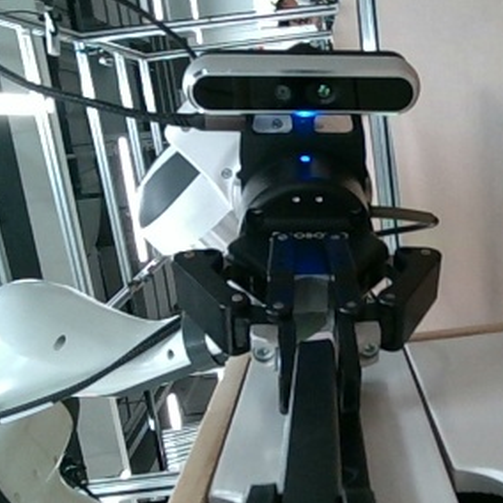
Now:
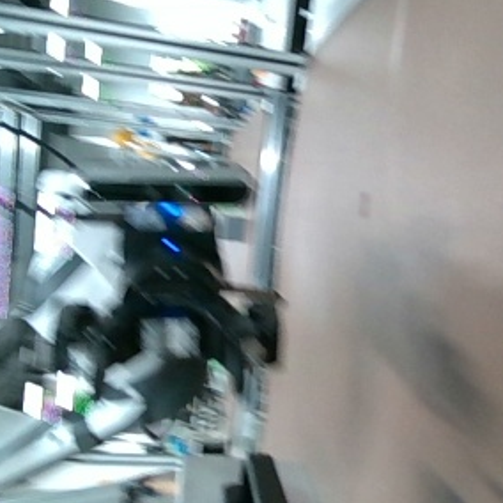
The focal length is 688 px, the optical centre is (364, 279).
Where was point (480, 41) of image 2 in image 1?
out of view
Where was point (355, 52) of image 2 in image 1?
out of view
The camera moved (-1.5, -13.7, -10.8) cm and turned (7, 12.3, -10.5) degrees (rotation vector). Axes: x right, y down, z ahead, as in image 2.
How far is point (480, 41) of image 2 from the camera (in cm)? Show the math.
In image 1: out of view, so can't triangulate
Depth by eye ≈ 50.5 cm
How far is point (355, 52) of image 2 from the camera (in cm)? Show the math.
In image 1: out of view, so can't triangulate
Depth by eye ≈ 91.1 cm
